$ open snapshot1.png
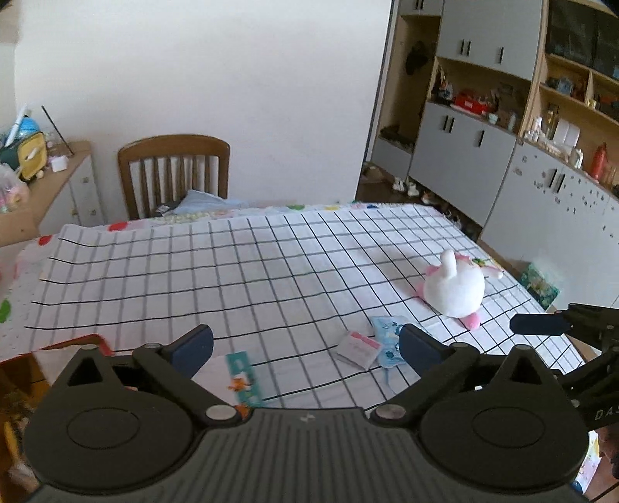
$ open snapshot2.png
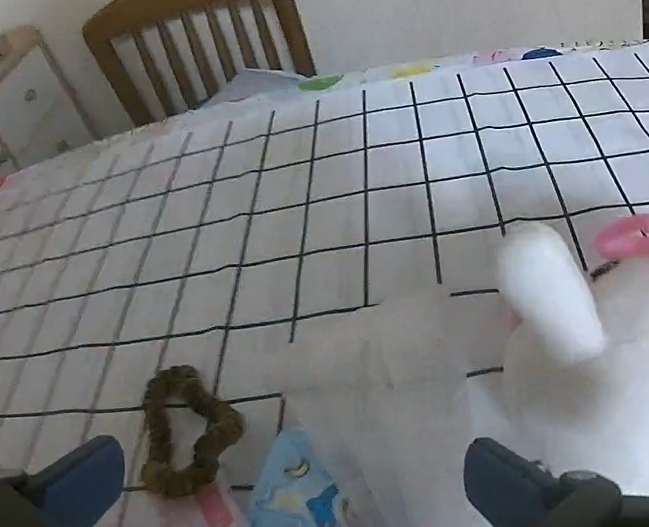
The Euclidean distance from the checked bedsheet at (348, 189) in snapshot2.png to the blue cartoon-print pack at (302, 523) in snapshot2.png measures 21cm.
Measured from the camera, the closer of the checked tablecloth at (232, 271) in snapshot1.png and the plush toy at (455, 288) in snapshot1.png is the plush toy.
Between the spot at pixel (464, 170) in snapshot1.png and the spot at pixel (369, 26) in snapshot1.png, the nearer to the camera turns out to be the spot at pixel (369, 26) in snapshot1.png.
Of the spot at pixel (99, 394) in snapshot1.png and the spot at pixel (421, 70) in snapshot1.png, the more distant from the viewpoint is the spot at pixel (421, 70) in snapshot1.png.
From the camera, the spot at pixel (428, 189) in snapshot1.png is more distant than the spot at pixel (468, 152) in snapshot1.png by 50cm.
